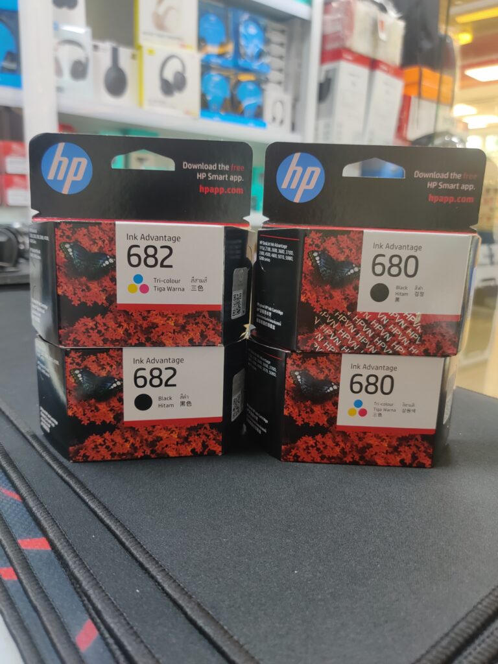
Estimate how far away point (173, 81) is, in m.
1.534
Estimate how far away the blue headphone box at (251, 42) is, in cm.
168.8
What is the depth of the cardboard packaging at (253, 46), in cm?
168.8
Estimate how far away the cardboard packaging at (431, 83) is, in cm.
251.1
